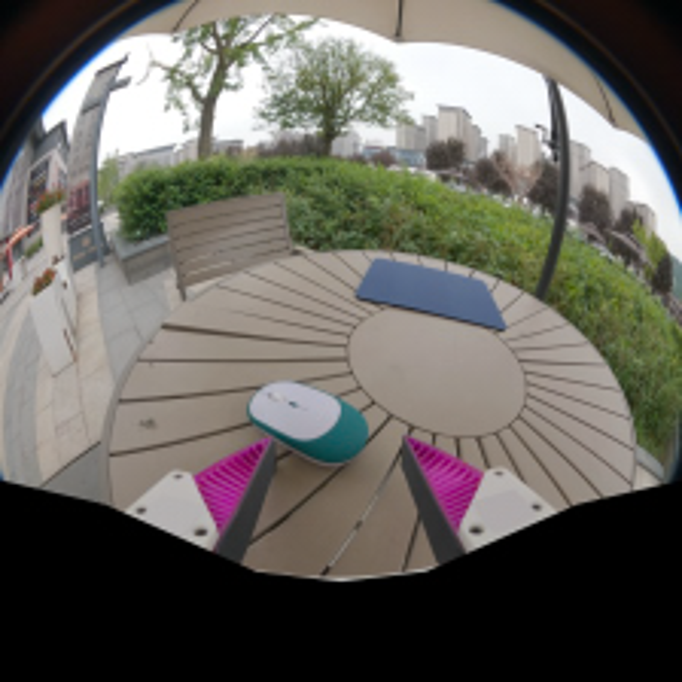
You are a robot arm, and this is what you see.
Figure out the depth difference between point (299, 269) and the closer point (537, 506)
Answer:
The gap is 43.7cm.
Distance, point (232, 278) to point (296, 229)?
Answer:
I'd say 194.0cm.
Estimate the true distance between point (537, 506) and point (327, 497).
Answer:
That's roughly 14.5cm.
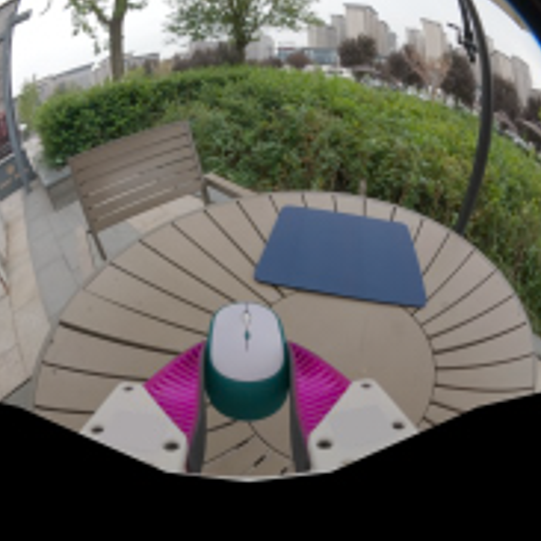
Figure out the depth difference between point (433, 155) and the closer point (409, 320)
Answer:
The gap is 83.1cm.
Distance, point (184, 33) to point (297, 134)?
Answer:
I'd say 433.3cm.
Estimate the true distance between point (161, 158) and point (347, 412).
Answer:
That's roughly 92.7cm.
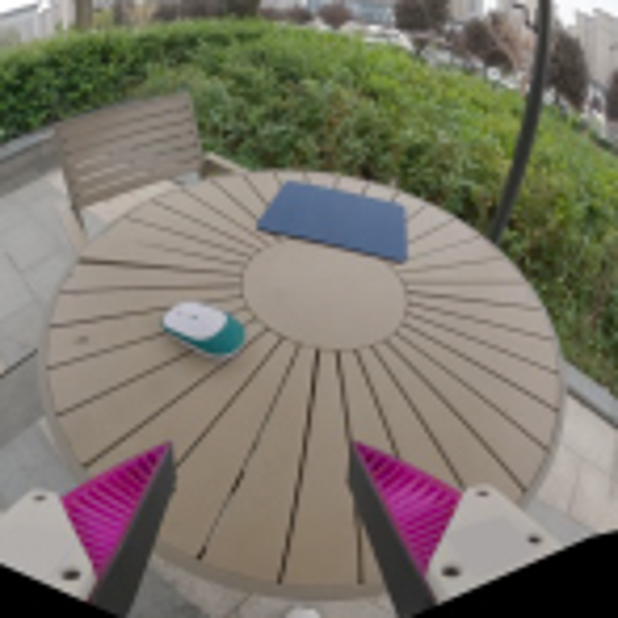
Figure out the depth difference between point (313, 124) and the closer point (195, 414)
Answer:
The gap is 163.5cm.
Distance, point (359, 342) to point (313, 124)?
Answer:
I'd say 190.7cm.
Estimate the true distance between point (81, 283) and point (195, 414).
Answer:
That's roughly 28.1cm.
